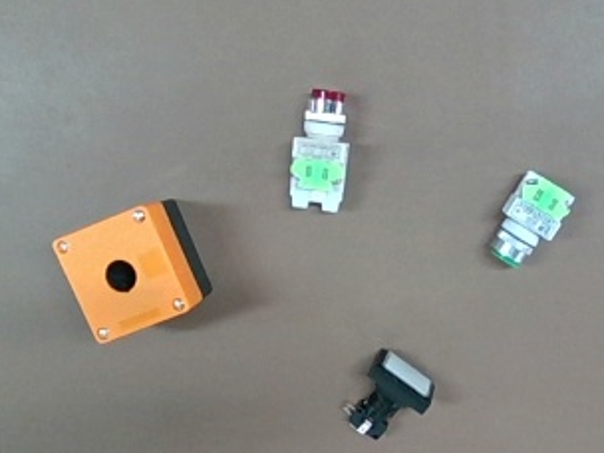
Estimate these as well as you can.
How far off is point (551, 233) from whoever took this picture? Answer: 0.520m
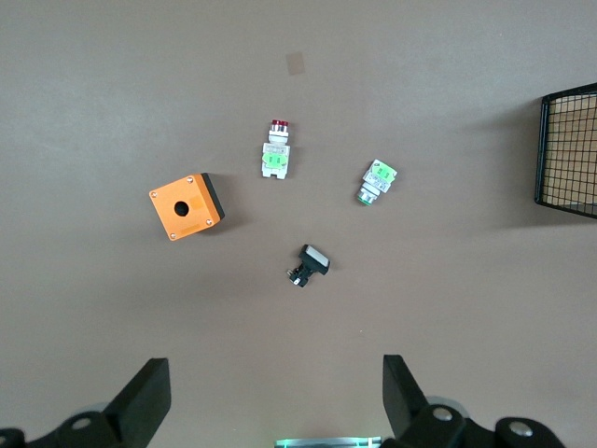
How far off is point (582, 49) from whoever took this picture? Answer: 0.501m
